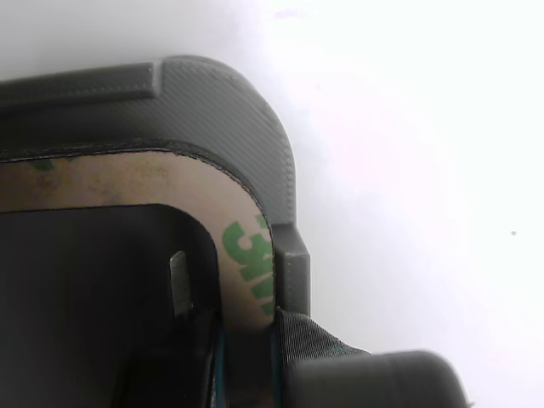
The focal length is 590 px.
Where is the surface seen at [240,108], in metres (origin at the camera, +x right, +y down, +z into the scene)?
(-0.010, -0.027, 0.142)

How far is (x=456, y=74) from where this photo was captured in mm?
201

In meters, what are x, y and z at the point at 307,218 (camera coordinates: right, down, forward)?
(0.009, 0.000, 0.210)

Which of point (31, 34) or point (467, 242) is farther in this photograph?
point (467, 242)

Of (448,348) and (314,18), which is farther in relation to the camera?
(448,348)

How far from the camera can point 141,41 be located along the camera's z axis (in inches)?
7.26

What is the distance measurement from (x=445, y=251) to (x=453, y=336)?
4.0cm

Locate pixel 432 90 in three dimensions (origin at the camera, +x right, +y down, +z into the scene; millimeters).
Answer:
(54, -46, 201)

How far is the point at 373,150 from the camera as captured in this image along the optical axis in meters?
0.205

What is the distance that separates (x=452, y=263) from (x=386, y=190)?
42mm

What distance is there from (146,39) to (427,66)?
99 mm

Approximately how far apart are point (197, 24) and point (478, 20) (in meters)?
0.103

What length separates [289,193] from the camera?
14.9 cm

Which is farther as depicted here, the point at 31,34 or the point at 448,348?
the point at 448,348

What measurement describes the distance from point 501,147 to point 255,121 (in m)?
0.114

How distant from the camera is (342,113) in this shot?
0.657ft

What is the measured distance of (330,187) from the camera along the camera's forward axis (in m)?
0.207

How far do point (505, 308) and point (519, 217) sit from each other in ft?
0.135

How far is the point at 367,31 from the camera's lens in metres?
0.193

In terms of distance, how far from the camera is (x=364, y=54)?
19.5 centimetres

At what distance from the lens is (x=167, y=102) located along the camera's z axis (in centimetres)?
13.9
